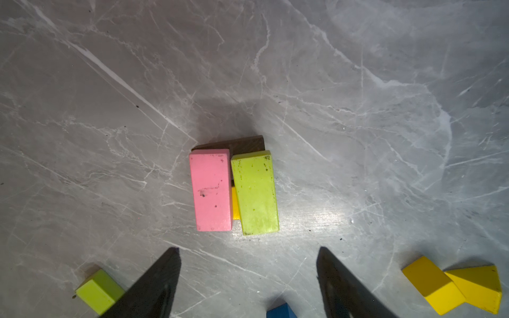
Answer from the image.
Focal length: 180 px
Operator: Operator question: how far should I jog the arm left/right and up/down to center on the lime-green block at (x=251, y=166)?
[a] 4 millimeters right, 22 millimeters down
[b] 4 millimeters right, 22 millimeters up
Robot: [b]
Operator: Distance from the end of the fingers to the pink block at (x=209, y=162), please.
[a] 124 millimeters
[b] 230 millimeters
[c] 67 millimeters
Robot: [c]
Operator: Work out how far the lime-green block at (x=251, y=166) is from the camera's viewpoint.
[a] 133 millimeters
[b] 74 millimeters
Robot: [a]
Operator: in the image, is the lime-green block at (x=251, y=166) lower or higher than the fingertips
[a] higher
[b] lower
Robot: [a]
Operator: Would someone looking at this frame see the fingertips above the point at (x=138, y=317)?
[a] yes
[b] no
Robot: [a]
